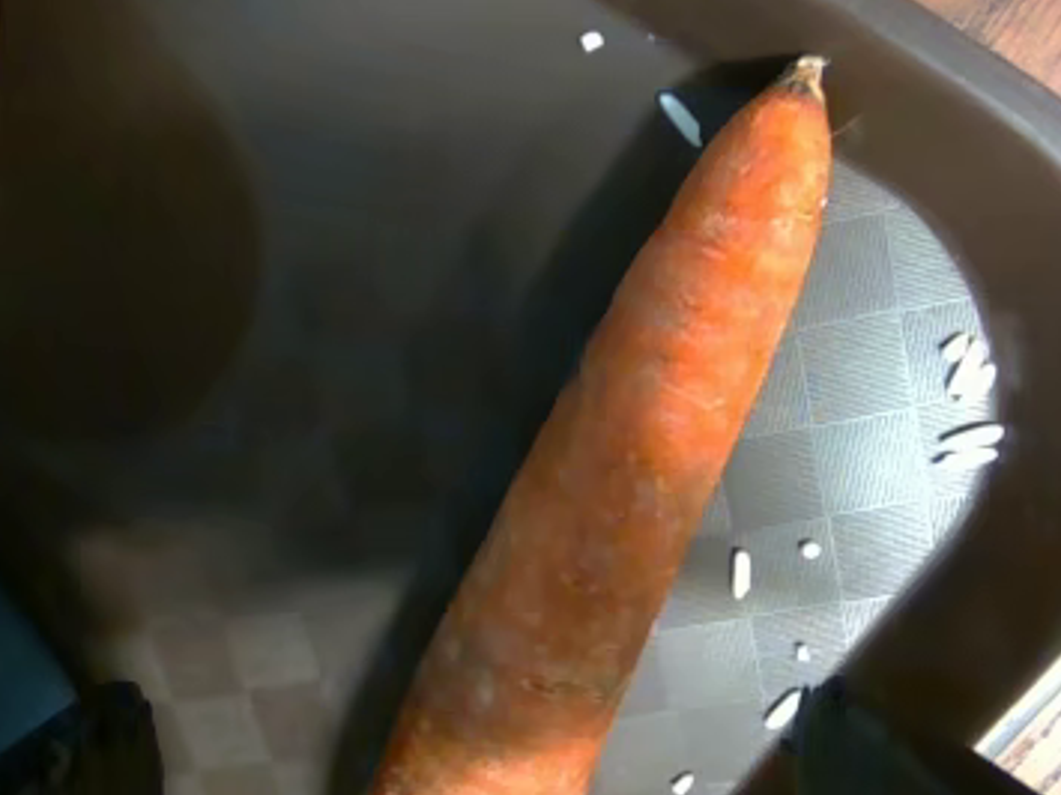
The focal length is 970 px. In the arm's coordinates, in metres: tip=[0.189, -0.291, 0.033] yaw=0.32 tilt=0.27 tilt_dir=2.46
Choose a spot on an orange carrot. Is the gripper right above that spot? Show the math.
Orange carrot: at (506, 715)
Spot straight below the gripper: (484, 644)
Offset right in the picture ≈ 0.003 m
Offset up in the picture ≈ -0.009 m
Picture right, in the arm's axes = (cos(yaw), sin(yaw)) = (cos(0.32), sin(0.32)) = (0.949, 0.315)
Picture up, in the arm's axes = (-sin(yaw), cos(yaw)) = (-0.315, 0.949)
Move = offset right × picture right + offset up × picture up = 0.003 × (0.949, 0.315) + (-0.009) × (-0.315, 0.949) = (0.006, -0.008) m
New position = tip + move = (0.189, -0.291) + (0.006, -0.008) = (0.195, -0.299) m
Length of the move = √(0.006² + (-0.008)²) = 0.010 m
Lined up (within 0.02 m)? 0.010 < 0.02, so yes
